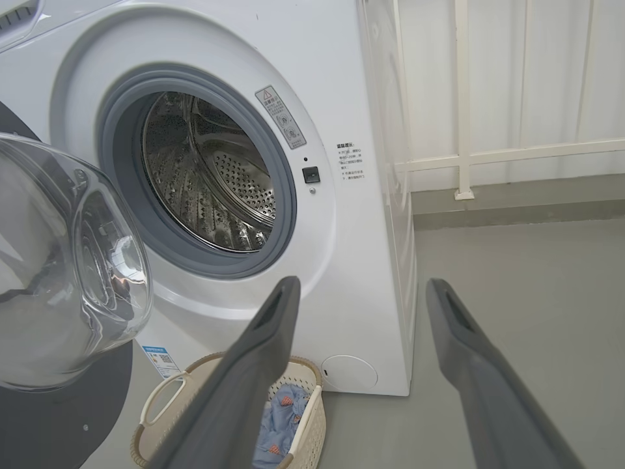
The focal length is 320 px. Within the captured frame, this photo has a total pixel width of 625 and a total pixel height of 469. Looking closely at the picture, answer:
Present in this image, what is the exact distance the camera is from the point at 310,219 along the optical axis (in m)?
0.47

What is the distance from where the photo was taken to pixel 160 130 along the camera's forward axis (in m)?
0.64

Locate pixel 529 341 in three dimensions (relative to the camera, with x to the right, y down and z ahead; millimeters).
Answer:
(461, 230, 627)

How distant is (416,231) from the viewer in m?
1.17

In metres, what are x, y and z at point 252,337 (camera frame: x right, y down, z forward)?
(-0.014, 0.025, 0.078)

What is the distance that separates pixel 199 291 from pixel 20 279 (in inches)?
13.49

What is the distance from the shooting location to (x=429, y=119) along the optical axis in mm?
1103

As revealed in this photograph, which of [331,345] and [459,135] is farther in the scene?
[459,135]

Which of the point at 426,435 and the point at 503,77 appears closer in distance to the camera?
the point at 426,435

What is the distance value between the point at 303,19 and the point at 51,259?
33.4 cm

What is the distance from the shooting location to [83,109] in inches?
19.72

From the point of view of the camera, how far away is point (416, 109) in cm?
110.3

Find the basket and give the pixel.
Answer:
[301,417]

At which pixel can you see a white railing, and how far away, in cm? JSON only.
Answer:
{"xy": [523, 150], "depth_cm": 99.1}

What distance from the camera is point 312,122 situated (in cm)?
39.8

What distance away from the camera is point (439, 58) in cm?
101.0

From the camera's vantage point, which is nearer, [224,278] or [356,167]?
[356,167]

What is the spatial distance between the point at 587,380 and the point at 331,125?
63.6 centimetres

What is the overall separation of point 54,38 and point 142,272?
0.33 m
